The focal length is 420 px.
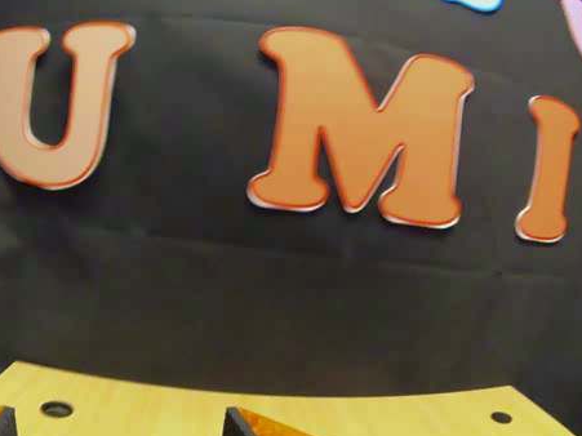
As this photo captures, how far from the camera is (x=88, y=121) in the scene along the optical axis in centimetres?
60.5

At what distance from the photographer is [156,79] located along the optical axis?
1.983ft

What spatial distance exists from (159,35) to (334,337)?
26.30 inches

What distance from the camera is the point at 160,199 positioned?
0.64 m

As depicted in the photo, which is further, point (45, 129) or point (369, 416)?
point (369, 416)

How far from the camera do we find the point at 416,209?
70.3 cm

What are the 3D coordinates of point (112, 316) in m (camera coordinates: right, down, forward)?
(-0.313, 0.206, 0.675)

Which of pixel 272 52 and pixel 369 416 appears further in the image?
pixel 369 416

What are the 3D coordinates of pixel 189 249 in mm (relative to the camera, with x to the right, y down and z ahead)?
(-167, 59, 661)

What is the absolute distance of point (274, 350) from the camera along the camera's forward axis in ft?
2.39

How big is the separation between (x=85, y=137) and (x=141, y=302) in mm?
343

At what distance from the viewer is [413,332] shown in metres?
0.77

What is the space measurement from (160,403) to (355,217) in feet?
1.70

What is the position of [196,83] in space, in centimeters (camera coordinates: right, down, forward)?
(-13.5, -24.4, 61.5)

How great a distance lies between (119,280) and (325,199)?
1.270 feet

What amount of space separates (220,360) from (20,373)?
1.344ft

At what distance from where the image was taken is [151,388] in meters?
0.73

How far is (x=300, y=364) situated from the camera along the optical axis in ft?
2.45

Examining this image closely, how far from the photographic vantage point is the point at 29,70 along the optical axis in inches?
22.85

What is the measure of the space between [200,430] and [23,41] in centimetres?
86.0
